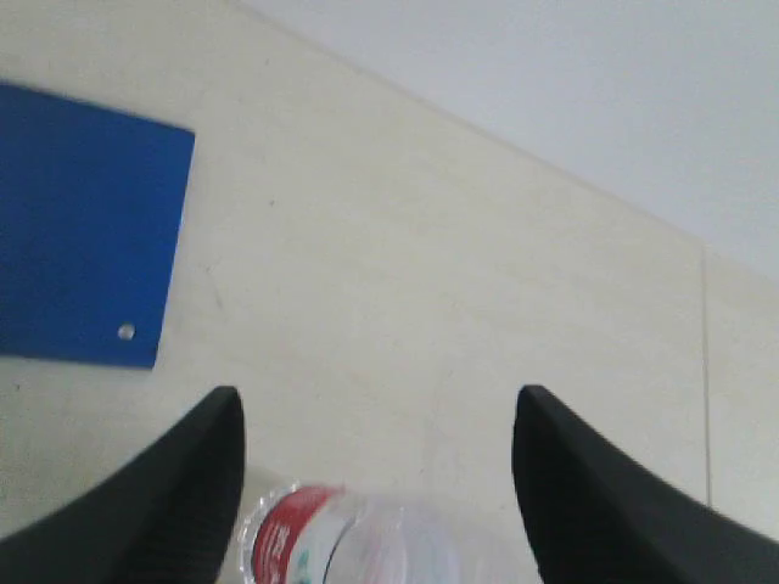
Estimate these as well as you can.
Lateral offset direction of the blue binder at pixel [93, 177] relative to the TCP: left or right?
Left
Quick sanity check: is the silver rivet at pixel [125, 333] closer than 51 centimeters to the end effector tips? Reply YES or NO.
YES
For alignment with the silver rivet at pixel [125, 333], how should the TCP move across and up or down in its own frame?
Left 138 millimeters / down 75 millimeters
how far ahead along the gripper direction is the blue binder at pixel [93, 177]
About 247 millimeters
